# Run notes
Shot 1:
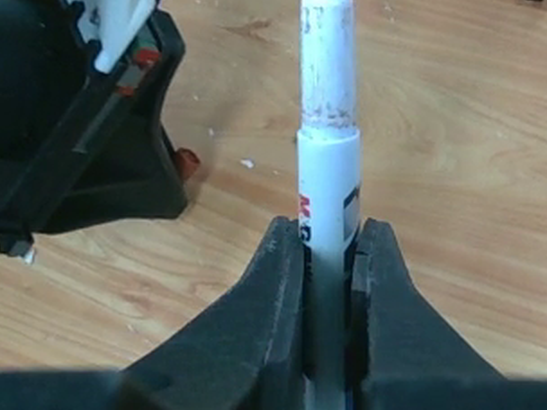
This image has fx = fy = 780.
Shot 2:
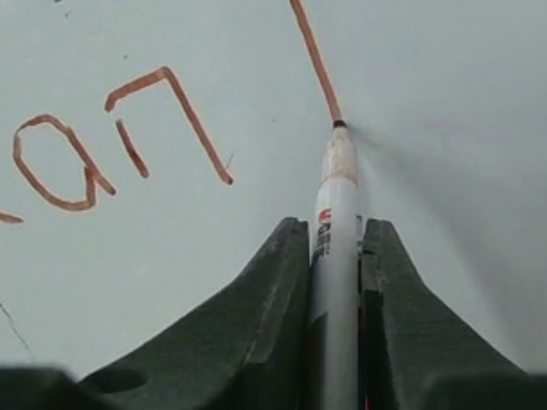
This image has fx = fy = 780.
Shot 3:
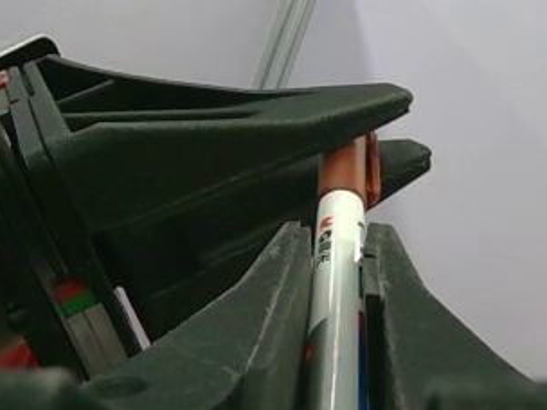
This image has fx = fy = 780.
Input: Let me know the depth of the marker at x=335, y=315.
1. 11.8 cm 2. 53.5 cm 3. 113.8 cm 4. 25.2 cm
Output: 1
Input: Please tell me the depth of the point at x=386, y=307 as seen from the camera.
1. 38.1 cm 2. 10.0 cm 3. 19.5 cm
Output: 2
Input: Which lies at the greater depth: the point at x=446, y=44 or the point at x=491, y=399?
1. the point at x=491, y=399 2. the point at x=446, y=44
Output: 2
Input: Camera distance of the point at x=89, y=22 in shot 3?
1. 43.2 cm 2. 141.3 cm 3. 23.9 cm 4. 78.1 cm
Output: 4
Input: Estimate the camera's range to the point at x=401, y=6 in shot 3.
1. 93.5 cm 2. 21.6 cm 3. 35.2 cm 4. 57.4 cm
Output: 1
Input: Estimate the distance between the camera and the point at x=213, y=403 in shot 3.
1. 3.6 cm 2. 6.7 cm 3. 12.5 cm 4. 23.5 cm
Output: 2
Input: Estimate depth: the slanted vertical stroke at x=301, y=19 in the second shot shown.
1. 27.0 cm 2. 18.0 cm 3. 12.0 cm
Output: 2
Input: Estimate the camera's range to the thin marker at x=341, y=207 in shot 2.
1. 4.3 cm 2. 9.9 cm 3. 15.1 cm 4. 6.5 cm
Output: 3
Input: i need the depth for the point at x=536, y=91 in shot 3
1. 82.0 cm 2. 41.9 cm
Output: 1
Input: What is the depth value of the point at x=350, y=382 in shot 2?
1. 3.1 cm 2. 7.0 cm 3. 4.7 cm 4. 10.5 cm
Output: 4
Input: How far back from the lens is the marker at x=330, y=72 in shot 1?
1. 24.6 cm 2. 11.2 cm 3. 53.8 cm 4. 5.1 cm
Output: 2
